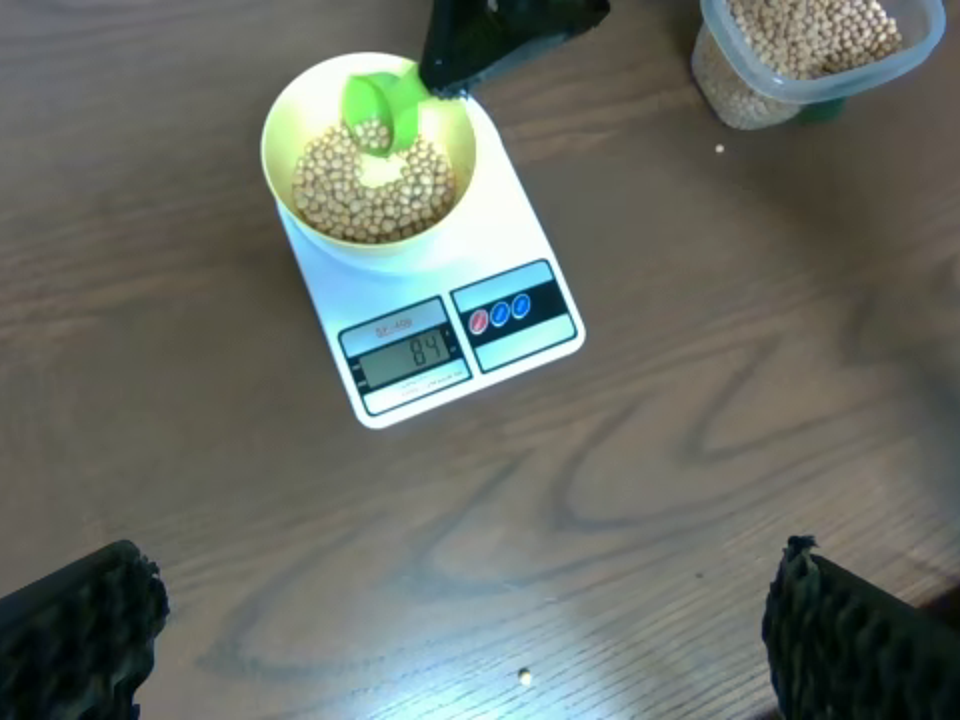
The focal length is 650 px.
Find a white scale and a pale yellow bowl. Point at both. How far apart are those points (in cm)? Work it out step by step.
White scale: at (441, 323), depth: about 39.8 cm
Pale yellow bowl: at (303, 113), depth: about 36.7 cm
Difference across the image: about 14.0 cm
Depth difference = 39.8 - 36.7 = 3.1 cm
Total distance = sqrt(difference across the image^2 + depth difference^2) = sqrt(14.0^2 + 3.1^2) = 14.3 cm
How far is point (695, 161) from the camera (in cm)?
47.0
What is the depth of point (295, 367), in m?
0.401
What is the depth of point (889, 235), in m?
0.471
